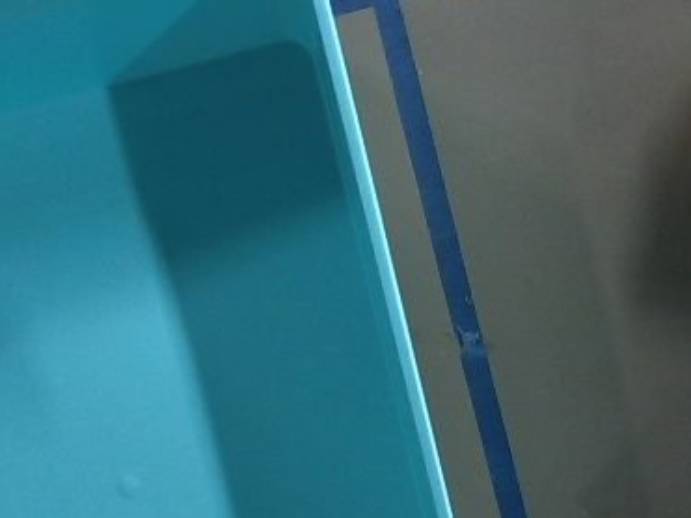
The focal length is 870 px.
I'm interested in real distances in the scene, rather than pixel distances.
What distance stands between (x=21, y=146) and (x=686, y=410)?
0.273m

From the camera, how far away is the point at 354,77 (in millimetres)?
329

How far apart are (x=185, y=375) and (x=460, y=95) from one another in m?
0.149

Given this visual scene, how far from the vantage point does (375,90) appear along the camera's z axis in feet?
1.078

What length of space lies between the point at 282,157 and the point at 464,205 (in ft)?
0.233

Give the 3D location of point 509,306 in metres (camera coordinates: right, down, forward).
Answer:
(0.062, 0.018, 0.328)

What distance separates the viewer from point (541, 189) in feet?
1.069

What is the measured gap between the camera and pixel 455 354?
33.0 cm

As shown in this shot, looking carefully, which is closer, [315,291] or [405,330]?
[405,330]

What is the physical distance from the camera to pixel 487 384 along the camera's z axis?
1.081 ft

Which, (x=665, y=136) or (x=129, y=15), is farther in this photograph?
(x=665, y=136)

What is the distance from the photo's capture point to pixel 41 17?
0.839ft

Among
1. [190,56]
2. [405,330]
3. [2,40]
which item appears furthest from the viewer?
[190,56]

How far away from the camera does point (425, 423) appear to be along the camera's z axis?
228 mm

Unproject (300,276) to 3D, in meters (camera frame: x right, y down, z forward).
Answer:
(-0.017, 0.007, 0.331)

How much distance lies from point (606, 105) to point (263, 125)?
12.7cm

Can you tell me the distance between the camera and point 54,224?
0.336m

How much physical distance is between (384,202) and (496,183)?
0.042m

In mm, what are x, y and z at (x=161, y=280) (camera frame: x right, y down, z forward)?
(-71, 8, 334)

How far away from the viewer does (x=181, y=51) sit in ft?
1.036

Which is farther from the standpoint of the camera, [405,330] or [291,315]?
[291,315]

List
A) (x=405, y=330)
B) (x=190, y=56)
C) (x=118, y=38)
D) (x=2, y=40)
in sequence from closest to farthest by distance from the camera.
(x=405, y=330), (x=2, y=40), (x=118, y=38), (x=190, y=56)

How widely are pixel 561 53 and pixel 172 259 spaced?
16.5cm
